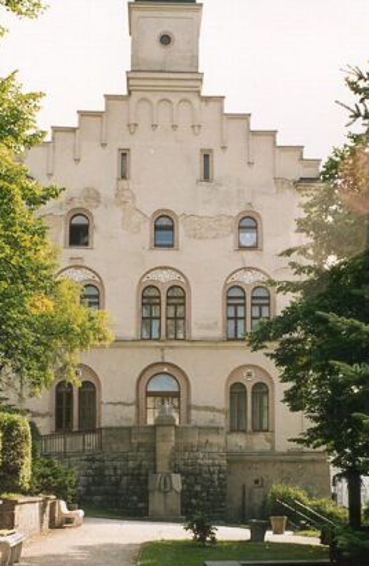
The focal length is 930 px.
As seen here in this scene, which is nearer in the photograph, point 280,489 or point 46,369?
point 46,369

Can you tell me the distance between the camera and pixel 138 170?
146ft

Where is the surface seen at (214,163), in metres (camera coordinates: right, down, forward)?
(1.42, -5.70, 44.55)

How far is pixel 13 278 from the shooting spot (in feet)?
64.7

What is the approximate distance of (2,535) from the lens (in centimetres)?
1693

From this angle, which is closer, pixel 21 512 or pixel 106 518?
pixel 21 512

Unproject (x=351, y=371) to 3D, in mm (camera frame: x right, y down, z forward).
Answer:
(1265, 666, 6950)

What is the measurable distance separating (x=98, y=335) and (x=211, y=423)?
438 inches

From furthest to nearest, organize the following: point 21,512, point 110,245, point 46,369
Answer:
point 110,245, point 46,369, point 21,512

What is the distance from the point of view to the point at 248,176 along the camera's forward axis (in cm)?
4456

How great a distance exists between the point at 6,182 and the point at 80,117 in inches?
1167

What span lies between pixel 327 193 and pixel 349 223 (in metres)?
3.51

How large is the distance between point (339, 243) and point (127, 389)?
2576 centimetres

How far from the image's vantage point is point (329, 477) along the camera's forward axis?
40.6 m

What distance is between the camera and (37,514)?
2347cm

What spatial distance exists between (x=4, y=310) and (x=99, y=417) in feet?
72.3

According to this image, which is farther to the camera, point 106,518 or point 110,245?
point 110,245

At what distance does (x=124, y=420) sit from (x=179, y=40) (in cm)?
1866

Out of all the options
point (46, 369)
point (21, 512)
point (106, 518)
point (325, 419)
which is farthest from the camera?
point (106, 518)

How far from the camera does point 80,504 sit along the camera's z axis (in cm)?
3702

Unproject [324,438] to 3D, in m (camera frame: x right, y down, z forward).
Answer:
(2.61, 2.91, 17.13)

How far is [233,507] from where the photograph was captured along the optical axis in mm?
39350

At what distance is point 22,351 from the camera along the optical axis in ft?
82.5
